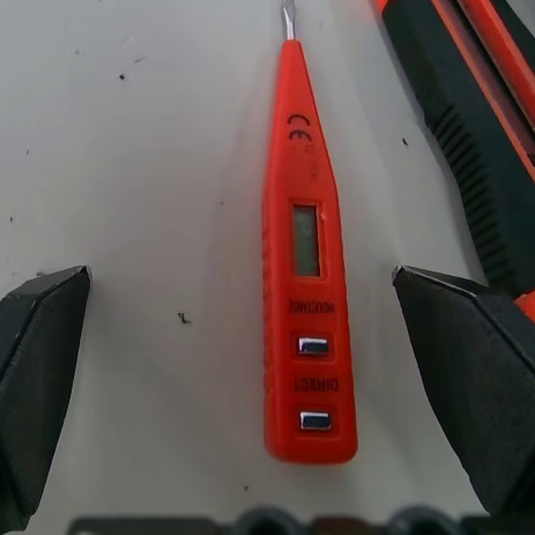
I'd like to know the width of the slim orange screwdriver seen at x=307, y=376.
=> 16 millimeters
Depth to the slim orange screwdriver seen at x=307, y=376, please.
=> 86 millimeters
